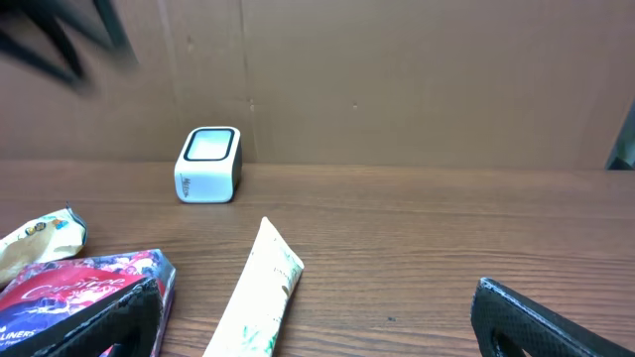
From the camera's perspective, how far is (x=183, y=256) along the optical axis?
390 millimetres

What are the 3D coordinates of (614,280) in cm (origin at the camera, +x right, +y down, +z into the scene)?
(32.2, 11.1, 34.2)

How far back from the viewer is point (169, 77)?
0.596 metres

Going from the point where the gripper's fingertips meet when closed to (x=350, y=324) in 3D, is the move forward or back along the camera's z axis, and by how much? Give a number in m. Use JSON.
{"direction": "forward", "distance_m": 0.203}

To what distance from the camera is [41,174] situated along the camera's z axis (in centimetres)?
61.9

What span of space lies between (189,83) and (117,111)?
167 mm

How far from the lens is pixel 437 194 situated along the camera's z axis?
1.703 ft

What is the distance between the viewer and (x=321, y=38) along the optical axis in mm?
545

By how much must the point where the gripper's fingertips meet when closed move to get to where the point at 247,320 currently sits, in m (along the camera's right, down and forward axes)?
(-0.052, 0.078, 0.157)

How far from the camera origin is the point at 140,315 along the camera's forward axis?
0.084m

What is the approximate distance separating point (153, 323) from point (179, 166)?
0.432 meters

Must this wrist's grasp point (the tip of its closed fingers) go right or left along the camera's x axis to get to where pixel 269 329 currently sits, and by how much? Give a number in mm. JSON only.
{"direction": "left", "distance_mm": 34}

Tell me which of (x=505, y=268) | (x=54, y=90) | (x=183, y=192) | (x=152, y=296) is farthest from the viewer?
(x=54, y=90)

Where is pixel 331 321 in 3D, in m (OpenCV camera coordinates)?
(0.016, 0.136, 0.301)

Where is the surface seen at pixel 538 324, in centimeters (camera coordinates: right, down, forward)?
(4.7, 3.1, 6.7)

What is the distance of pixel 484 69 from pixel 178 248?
21.82 inches

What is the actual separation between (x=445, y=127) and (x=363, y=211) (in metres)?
0.251

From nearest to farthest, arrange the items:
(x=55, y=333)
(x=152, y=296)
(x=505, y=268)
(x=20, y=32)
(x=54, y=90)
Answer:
(x=55, y=333)
(x=152, y=296)
(x=20, y=32)
(x=505, y=268)
(x=54, y=90)

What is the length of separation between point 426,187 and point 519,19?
305mm

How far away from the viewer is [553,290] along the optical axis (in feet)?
1.085

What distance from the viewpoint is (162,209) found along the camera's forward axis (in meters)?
0.491

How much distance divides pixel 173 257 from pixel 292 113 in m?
0.333

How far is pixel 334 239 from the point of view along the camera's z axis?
0.416m

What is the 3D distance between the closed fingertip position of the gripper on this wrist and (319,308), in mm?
240

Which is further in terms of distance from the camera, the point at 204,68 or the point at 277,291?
the point at 204,68

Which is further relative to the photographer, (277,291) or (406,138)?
(406,138)

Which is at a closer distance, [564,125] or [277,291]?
[277,291]
